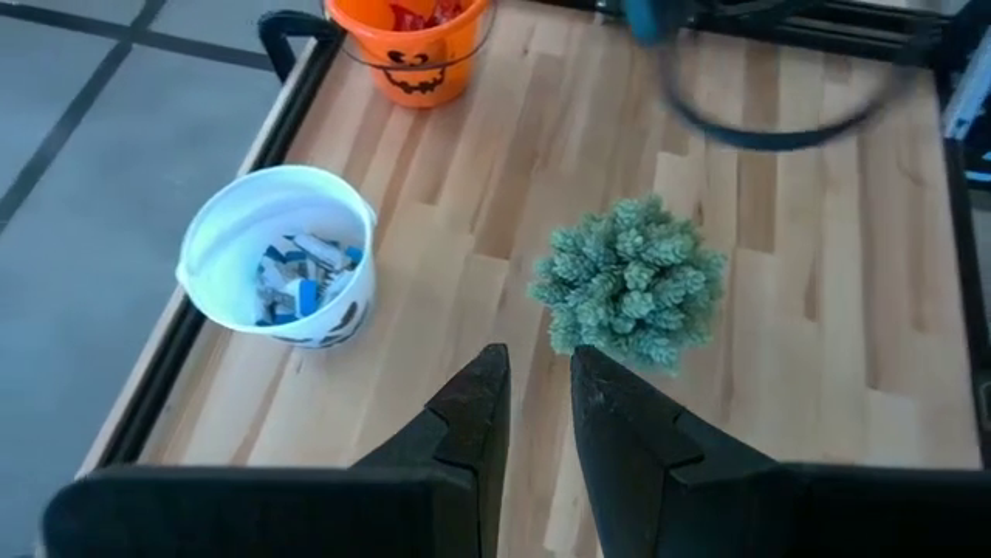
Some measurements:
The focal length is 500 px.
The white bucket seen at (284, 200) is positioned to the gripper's left.
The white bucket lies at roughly 44.8 centimetres from the camera.
